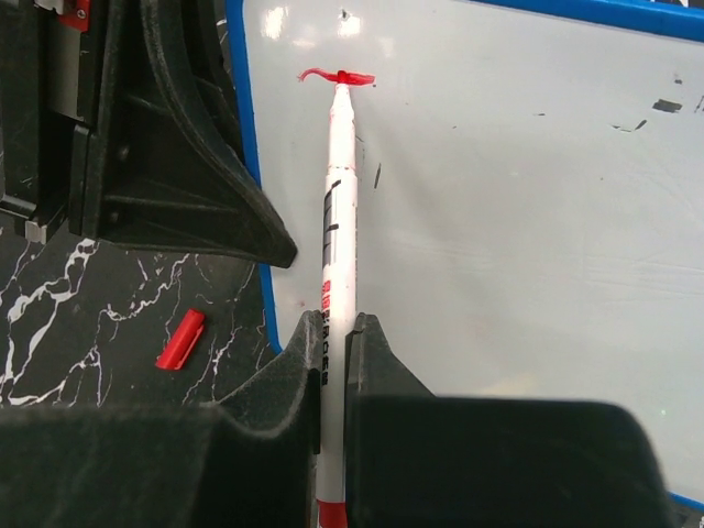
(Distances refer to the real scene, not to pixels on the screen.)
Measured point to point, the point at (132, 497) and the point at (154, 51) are 13.5 centimeters apart.
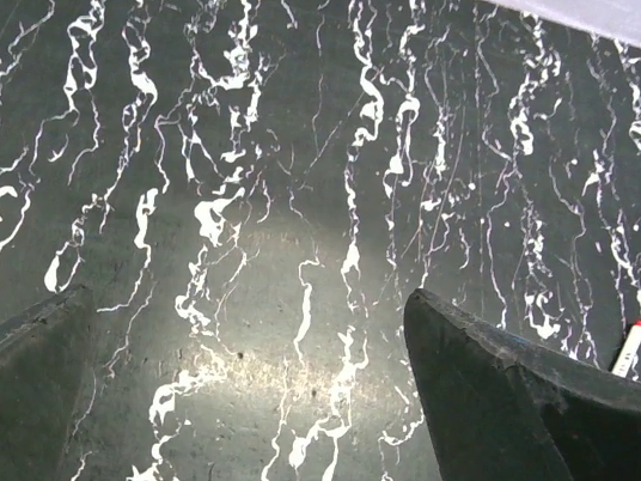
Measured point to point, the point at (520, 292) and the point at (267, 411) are 26.0 centimeters apart.
